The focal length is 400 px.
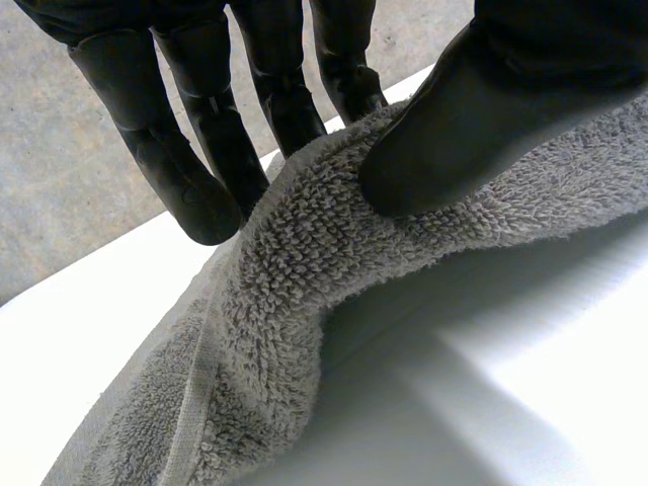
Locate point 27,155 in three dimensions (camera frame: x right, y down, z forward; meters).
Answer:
(-0.416, -0.127, 0.551)

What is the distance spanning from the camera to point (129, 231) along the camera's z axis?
24.70 inches

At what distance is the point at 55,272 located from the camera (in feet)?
1.977

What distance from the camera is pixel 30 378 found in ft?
1.248

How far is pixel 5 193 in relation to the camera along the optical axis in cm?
55.4

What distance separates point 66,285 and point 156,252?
0.478 ft

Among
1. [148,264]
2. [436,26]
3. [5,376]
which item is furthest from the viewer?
[436,26]

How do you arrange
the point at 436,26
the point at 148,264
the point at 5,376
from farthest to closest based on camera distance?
the point at 436,26, the point at 148,264, the point at 5,376

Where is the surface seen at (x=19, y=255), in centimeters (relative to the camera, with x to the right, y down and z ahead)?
(-45.0, 1.4, 58.1)

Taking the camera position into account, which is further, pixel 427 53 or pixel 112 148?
pixel 427 53

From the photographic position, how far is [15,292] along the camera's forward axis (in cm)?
58.9

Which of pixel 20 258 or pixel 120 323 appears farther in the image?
pixel 20 258

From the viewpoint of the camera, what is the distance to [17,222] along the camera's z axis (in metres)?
0.568

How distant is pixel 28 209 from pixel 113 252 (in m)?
0.135

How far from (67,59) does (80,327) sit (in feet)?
1.221

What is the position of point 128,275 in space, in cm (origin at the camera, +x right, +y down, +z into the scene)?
(-24.7, 3.7, 49.6)

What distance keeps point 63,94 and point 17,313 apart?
30.6 cm

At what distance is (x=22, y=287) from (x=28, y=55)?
1.075ft

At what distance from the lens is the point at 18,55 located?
1.701 feet

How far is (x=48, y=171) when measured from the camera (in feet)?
1.857

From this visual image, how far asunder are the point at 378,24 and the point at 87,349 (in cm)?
66.4

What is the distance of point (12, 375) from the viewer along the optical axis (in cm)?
39.6

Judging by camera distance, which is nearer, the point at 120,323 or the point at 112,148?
the point at 120,323
